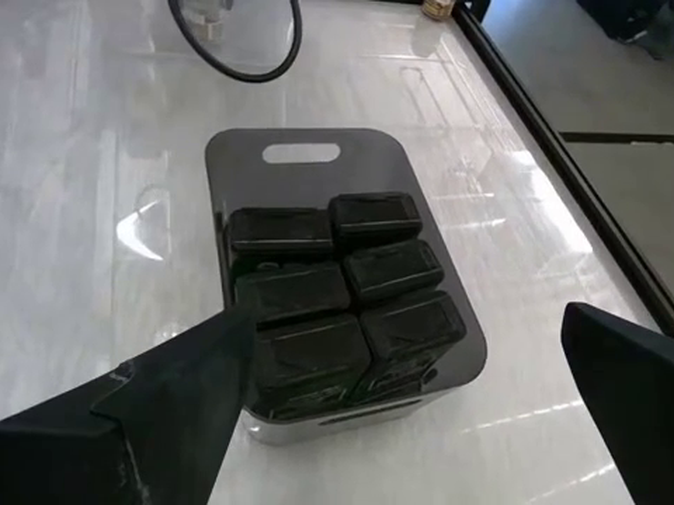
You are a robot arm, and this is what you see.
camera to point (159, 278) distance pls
33.1 centimeters
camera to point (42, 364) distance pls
28.7 centimeters
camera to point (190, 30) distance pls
47.2 centimeters
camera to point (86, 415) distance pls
6.1 centimeters
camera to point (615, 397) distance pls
8.3 centimeters
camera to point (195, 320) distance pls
31.8 centimeters
